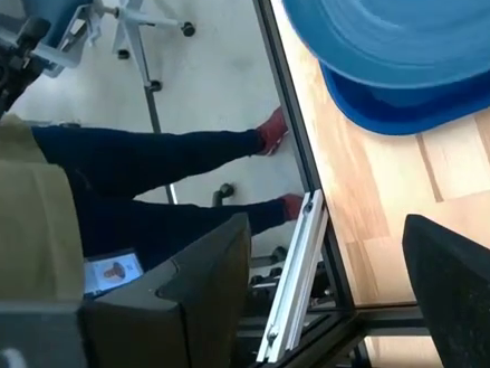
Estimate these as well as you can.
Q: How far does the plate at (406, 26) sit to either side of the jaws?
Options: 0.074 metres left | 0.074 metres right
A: 0.074 metres right
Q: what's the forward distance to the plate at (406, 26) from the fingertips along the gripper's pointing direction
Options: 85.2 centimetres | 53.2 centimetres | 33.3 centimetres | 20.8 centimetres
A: 20.8 centimetres
